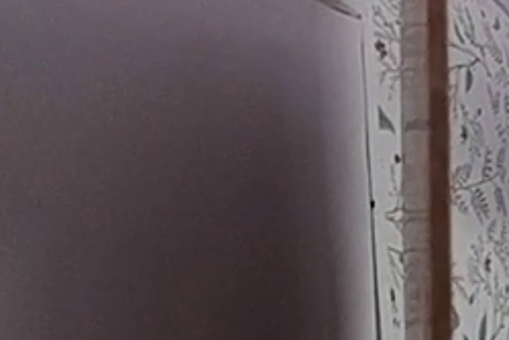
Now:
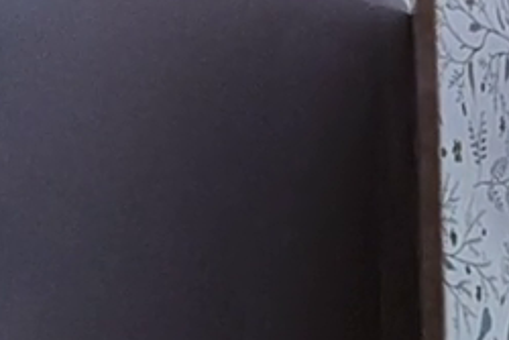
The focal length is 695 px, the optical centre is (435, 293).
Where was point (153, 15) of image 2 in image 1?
[94, 43]
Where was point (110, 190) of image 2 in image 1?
[58, 190]
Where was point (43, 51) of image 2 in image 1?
out of view
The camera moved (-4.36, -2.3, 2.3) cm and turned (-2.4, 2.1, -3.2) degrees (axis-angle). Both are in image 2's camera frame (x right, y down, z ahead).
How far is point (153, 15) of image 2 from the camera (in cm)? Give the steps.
Same point in image 1: (94, 43)
Lens distortion: too large to triangulate
Depth by eye ~ 21.1 cm
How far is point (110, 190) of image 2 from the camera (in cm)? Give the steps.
Same point in image 1: (58, 190)
Lens distortion: too large to triangulate
Depth by eye ~ 19.7 cm
